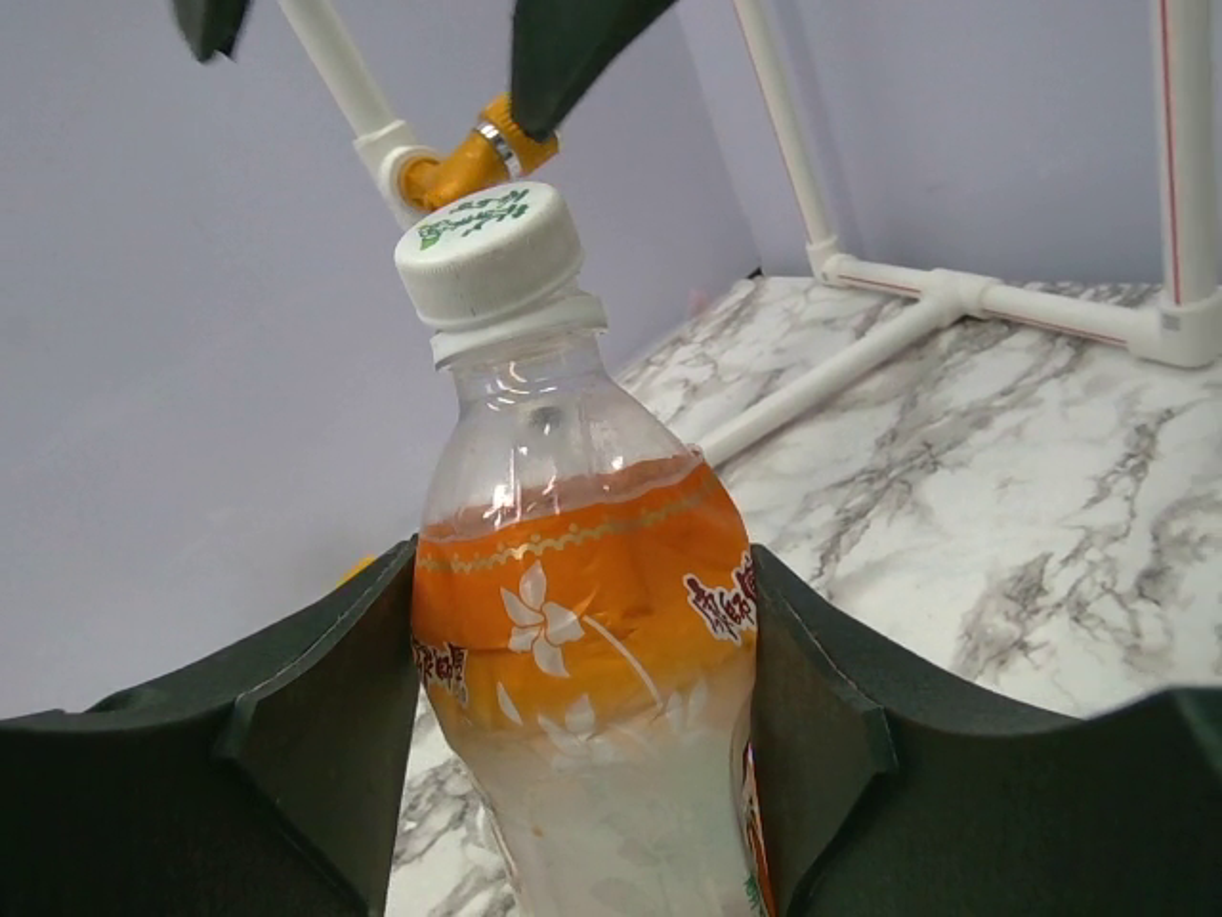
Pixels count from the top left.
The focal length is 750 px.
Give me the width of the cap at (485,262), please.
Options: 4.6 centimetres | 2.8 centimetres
2.8 centimetres
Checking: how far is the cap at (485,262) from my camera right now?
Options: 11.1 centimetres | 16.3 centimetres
11.1 centimetres
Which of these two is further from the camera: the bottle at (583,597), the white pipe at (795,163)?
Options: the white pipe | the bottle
the white pipe
